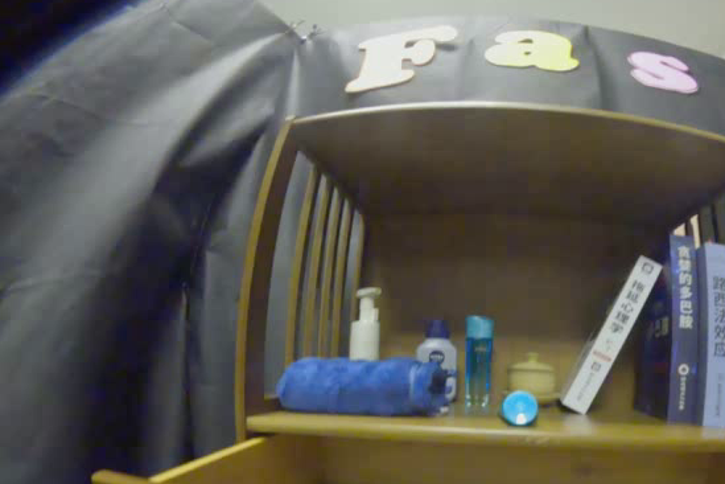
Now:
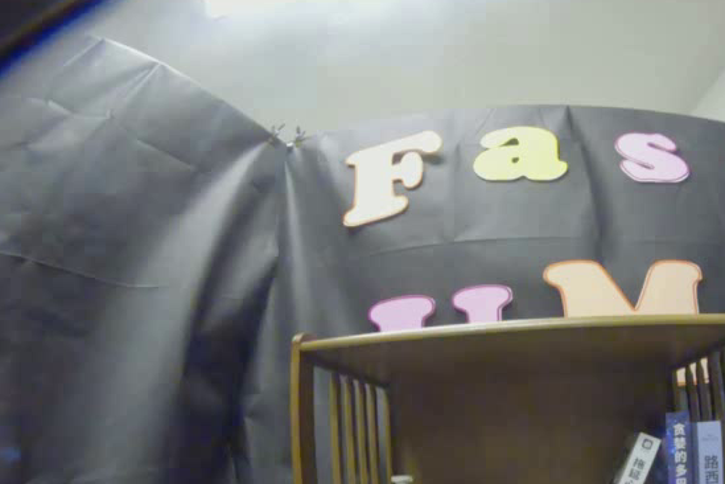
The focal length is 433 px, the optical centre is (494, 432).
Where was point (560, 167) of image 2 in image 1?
[571, 63]
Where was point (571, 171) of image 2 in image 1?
[581, 67]
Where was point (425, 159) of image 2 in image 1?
[438, 46]
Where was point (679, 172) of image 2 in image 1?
[688, 86]
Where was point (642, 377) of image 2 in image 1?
[637, 234]
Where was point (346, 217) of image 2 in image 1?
[349, 85]
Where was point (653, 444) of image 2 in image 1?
[653, 269]
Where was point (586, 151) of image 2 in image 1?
[599, 57]
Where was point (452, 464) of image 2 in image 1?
[425, 301]
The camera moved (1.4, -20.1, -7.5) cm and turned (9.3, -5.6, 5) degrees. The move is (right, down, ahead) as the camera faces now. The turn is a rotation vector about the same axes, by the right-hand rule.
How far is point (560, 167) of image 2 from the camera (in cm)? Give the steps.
Match in image 1: (571, 63)
Lens distortion: too large to triangulate
Estimated depth ≈ 89.5 cm
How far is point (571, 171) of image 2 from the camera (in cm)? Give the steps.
Match in image 1: (581, 67)
Lens distortion: too large to triangulate
Estimated depth ≈ 88.9 cm
